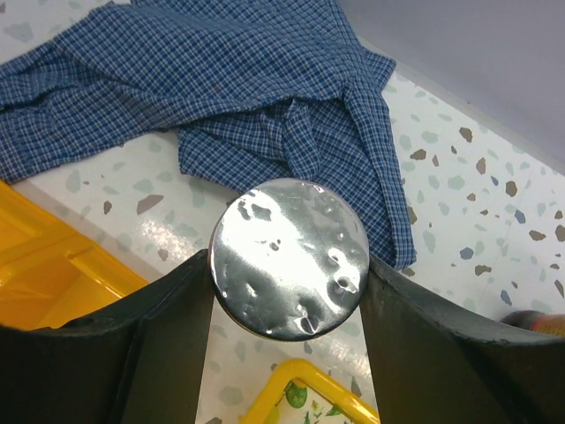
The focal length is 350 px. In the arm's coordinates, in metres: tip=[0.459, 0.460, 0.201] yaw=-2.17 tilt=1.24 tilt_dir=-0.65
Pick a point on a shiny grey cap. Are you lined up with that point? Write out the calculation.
Shiny grey cap: at (290, 260)
Where the gripper would land if lowered straight down: (286, 259)
Gap right in the image ≈ -0.002 m
Gap up in the image ≈ -0.008 m
Image right, in the arm's axes = (cos(yaw), sin(yaw)) = (cos(-2.17), sin(-2.17)) = (-0.564, -0.826)
Image up, in the arm's axes = (-sin(yaw), cos(yaw)) = (0.826, -0.564)
Move = gap right * image right + gap up * image up = -0.002 * (-0.564, -0.826) + (-0.008) * (0.826, -0.564) = (-0.005, 0.006) m
New position = tip + move = (0.459, 0.460) + (-0.005, 0.006) = (0.454, 0.466) m
Length of the move = sqrt((-0.005)^2 + 0.006^2) = 0.008 m
Lined up (within 0.02 m)? 0.008 < 0.02, so yes
